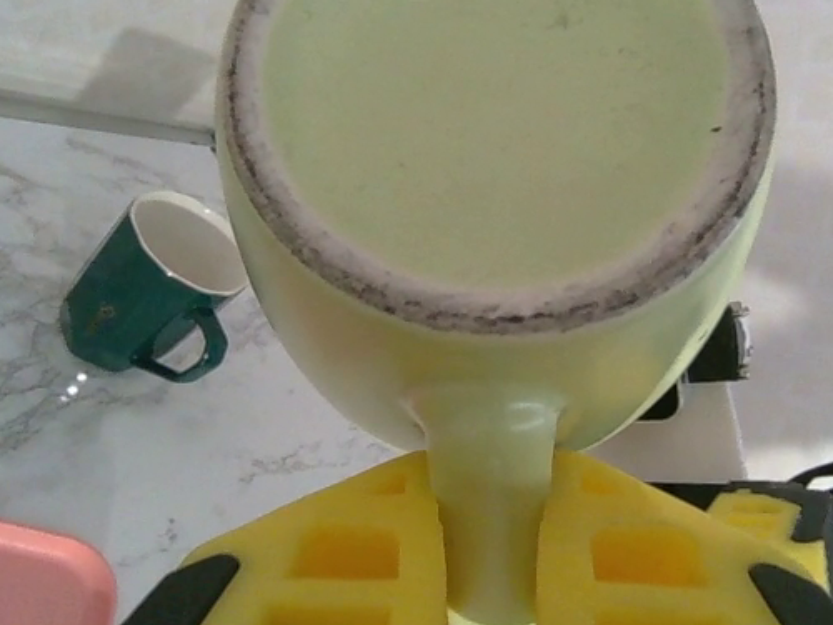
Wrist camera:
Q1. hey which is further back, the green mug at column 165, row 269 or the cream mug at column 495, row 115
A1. Looks like the green mug.

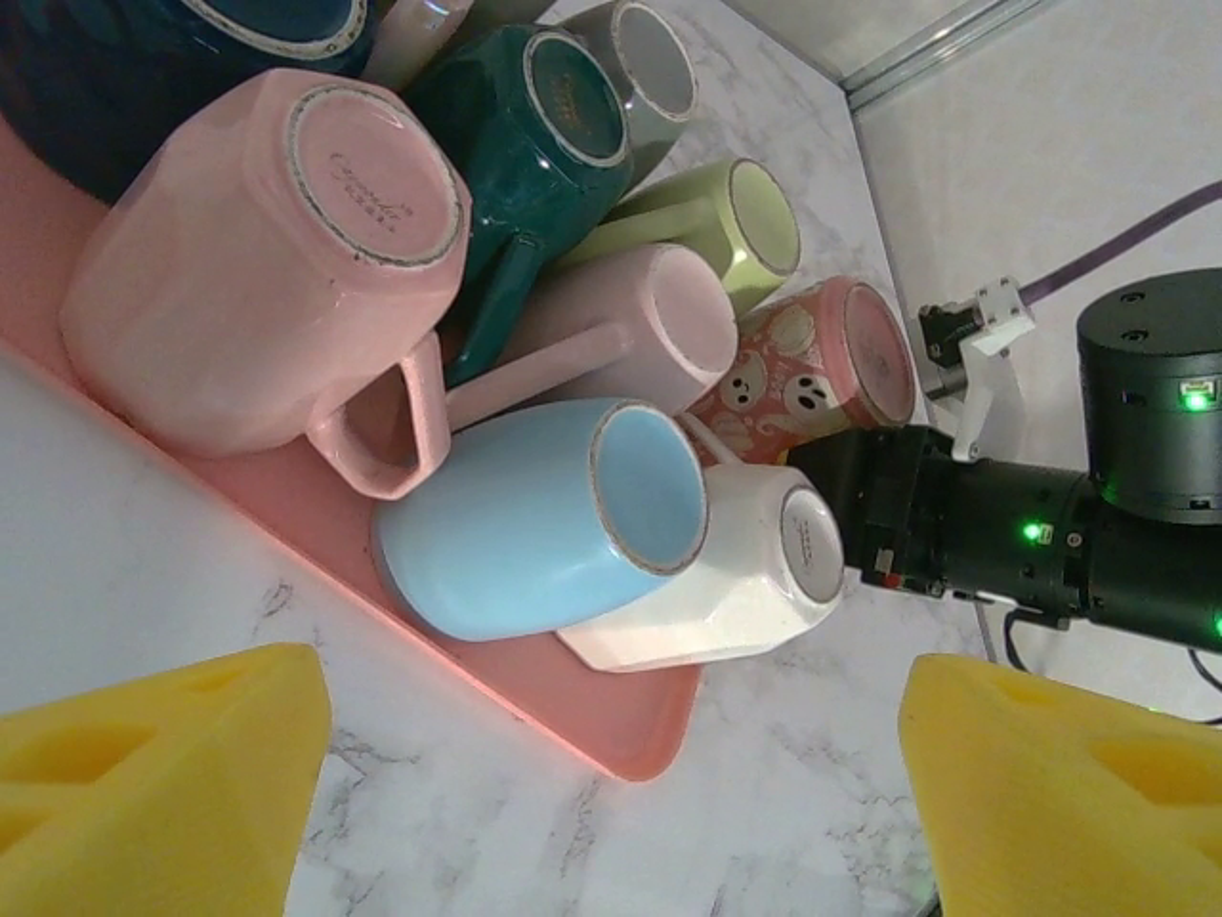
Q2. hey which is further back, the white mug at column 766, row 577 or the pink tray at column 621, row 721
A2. Looks like the pink tray.

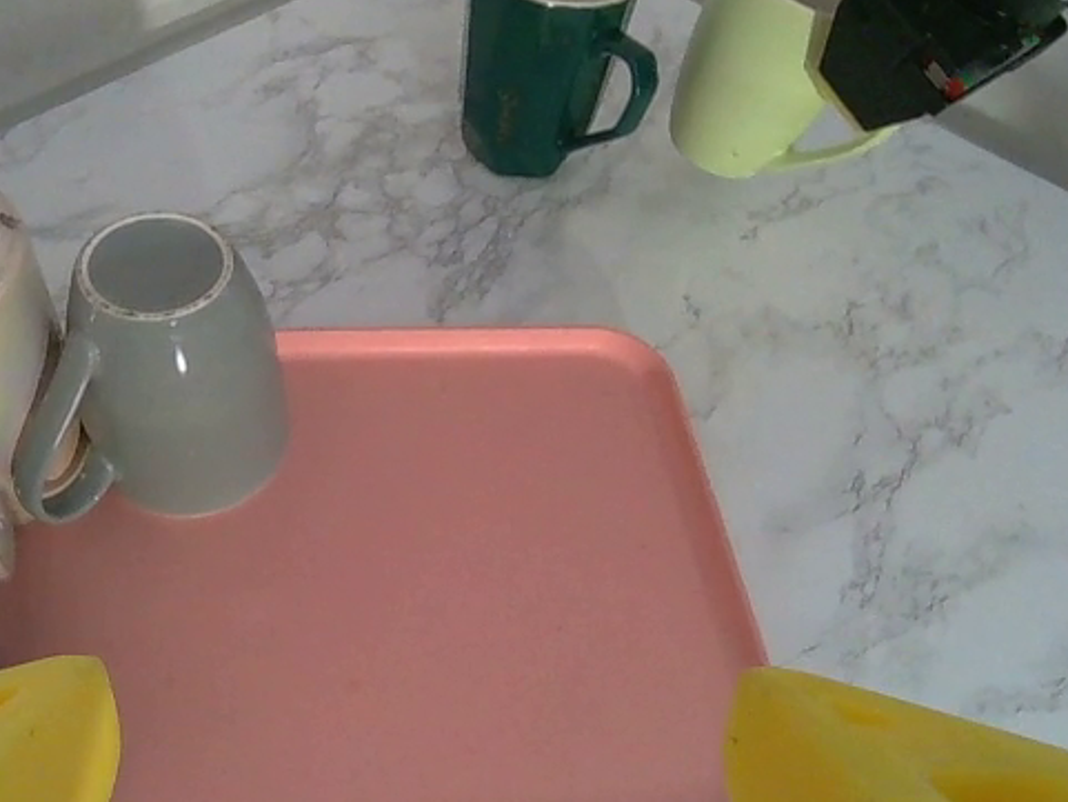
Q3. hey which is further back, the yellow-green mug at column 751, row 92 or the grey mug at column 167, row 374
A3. Looks like the yellow-green mug.

